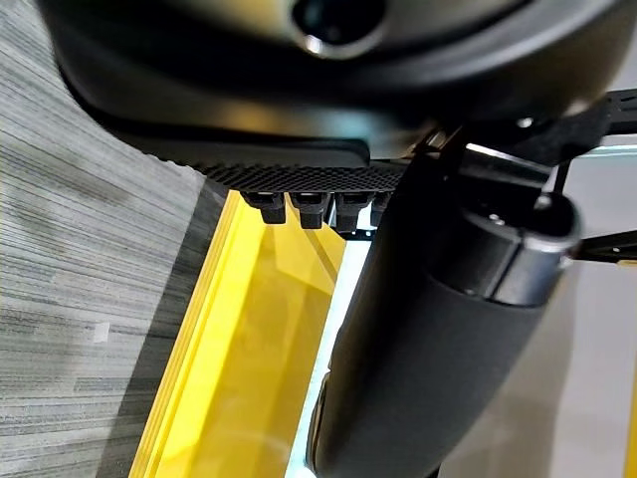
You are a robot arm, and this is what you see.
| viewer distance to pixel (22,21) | 19 inches |
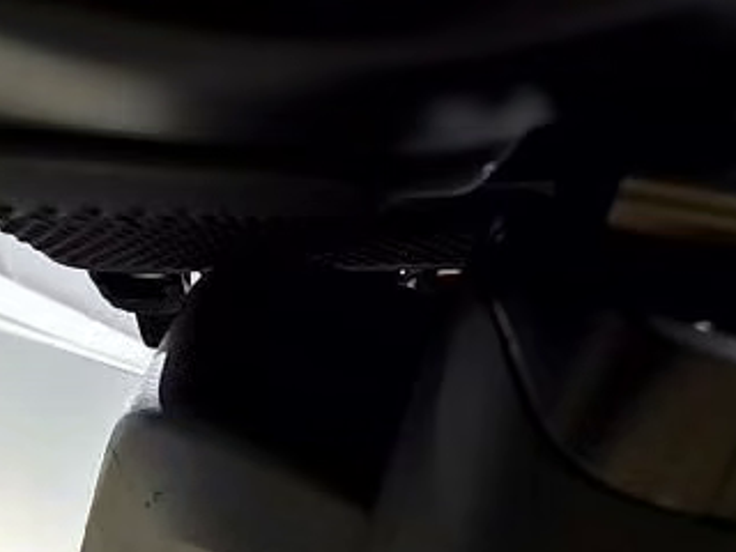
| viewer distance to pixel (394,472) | 3 inches |
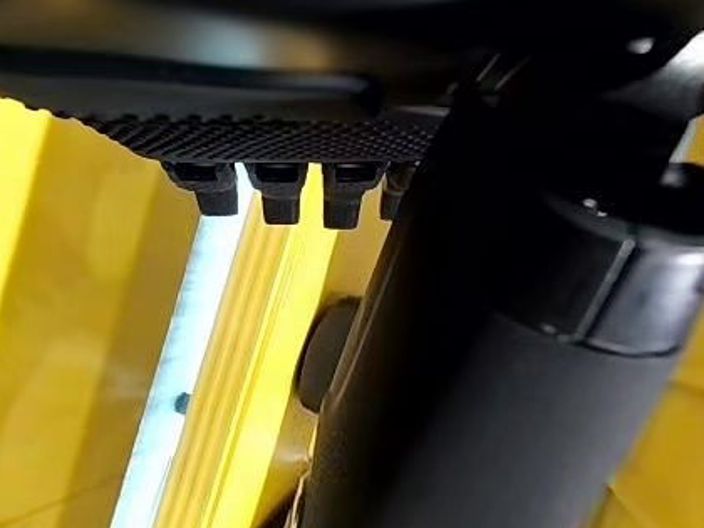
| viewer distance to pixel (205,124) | 3 inches |
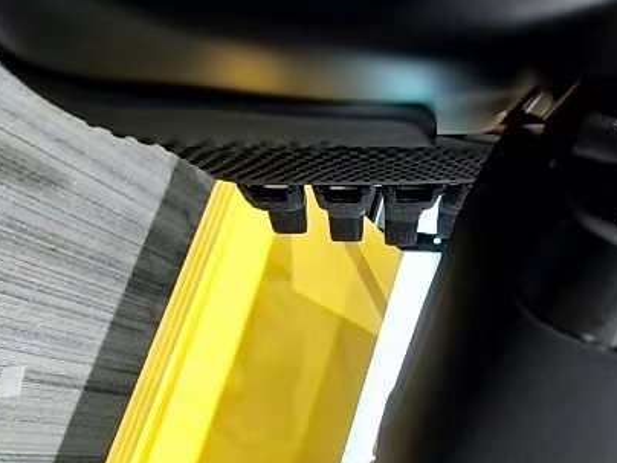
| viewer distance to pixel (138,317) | 31 inches |
